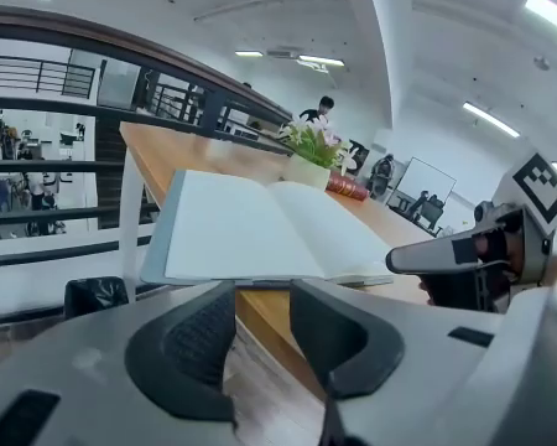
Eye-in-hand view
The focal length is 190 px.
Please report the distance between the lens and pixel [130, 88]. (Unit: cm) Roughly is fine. 316 cm
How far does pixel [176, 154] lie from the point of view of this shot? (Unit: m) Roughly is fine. 0.31 m
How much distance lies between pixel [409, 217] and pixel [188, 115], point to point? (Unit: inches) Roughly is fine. 196 in
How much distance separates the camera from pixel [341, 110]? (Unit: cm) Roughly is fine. 419 cm
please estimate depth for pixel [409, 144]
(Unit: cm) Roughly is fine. 369 cm
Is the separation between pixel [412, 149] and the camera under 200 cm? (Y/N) N
